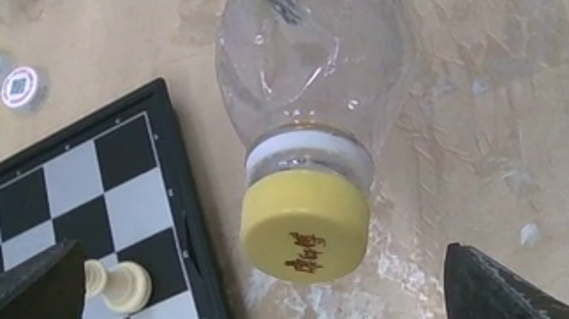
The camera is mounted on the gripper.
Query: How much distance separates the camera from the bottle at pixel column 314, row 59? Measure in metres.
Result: Somewhere near 0.172m.
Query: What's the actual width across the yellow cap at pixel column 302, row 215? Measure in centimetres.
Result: I'd say 2.8cm.
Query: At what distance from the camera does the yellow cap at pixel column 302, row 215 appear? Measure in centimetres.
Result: It's 14.9cm away.
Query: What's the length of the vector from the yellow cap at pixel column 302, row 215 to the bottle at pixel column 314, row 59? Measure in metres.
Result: I get 0.043m.
